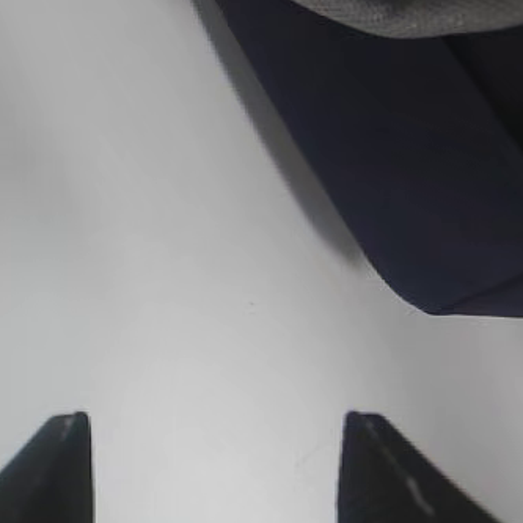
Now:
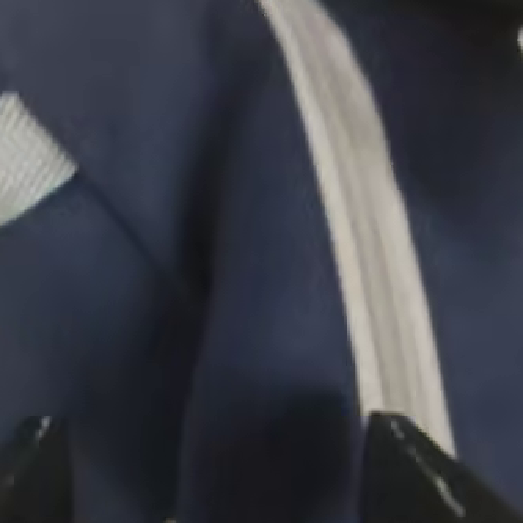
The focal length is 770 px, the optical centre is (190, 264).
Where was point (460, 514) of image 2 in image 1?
on the gripper
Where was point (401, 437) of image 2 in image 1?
on the gripper
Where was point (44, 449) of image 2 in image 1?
on the gripper
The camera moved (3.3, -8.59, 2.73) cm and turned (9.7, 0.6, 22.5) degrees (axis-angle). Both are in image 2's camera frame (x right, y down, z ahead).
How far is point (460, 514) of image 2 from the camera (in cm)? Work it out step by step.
Match in image 1: it moves with the camera, so can't triangulate
Depth ≈ 8.7 cm
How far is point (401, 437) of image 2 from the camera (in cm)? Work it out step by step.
Match in image 1: it moves with the camera, so can't triangulate
Depth ≈ 10.5 cm
